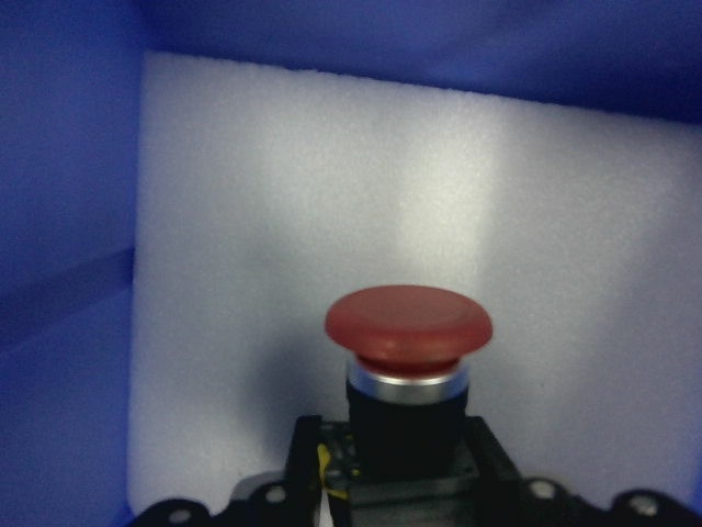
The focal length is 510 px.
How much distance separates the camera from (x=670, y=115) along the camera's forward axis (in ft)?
0.453

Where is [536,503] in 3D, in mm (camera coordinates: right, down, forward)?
(39, 50, 107)

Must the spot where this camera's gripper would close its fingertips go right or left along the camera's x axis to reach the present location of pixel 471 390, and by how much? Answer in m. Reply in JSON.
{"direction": "right", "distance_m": 0.024}

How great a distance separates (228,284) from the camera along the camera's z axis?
0.148m

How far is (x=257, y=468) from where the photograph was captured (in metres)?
0.158

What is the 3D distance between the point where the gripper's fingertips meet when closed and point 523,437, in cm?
4.1

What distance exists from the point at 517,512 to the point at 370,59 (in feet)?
0.362

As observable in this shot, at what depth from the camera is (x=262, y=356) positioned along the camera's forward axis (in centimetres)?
15.2

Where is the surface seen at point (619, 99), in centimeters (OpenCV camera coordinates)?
(7.0, -4.3, 13.4)

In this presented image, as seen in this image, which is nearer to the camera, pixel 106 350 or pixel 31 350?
pixel 31 350

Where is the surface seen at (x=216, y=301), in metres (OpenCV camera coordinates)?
(-0.040, 0.011, 0.149)

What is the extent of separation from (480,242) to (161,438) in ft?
0.371

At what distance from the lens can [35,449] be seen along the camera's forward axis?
112 millimetres

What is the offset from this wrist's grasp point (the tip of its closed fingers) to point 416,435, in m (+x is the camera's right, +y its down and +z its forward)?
(0.003, -0.017, -0.039)

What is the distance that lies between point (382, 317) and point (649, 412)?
0.300ft

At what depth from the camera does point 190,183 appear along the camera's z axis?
0.143 m

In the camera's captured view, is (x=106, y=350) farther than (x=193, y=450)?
No

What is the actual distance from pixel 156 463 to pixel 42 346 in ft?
0.215

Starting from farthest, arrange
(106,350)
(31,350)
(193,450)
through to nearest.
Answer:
1. (193,450)
2. (106,350)
3. (31,350)

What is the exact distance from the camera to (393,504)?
0.117 meters

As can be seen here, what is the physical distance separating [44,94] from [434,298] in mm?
102

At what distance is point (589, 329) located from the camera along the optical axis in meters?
0.150

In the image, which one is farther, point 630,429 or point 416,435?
point 630,429

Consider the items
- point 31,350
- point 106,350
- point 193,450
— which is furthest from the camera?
point 193,450

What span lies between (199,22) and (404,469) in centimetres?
11.9

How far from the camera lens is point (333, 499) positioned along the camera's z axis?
0.119 meters
